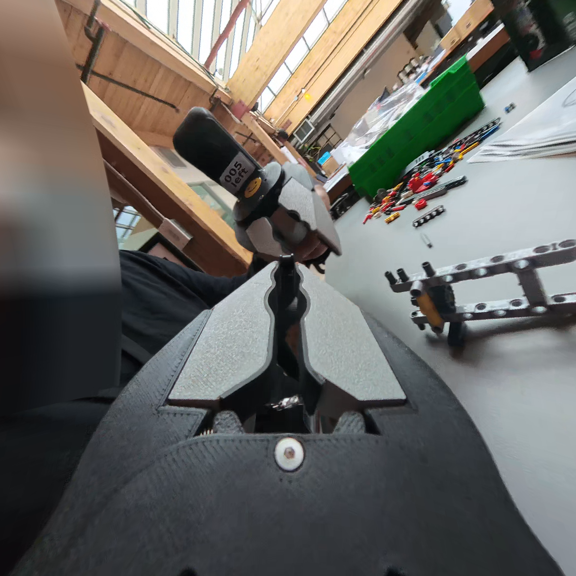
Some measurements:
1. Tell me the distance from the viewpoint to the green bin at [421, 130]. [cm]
roughly 52.8 cm
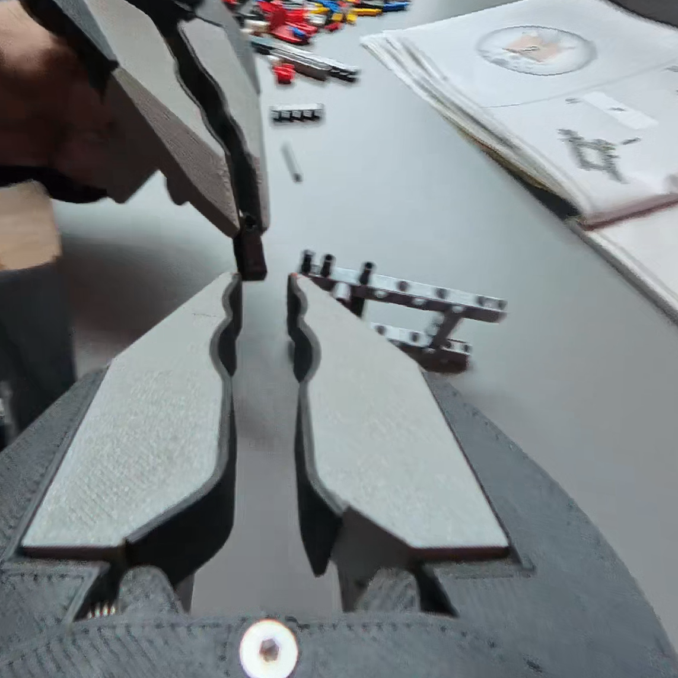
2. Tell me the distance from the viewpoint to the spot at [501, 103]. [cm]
roughly 35.3 cm
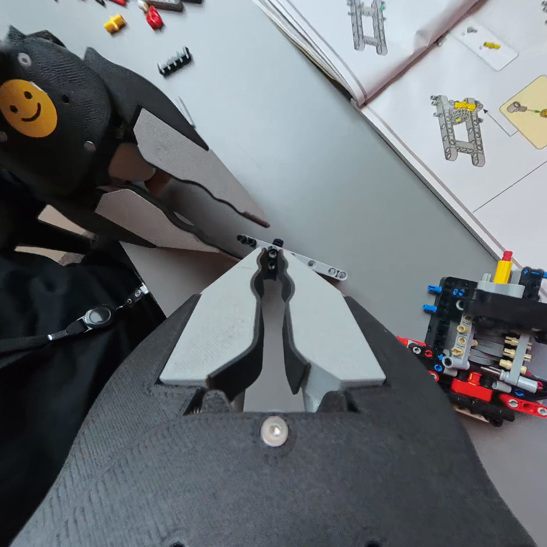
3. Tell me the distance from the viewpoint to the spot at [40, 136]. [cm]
roughly 12.5 cm
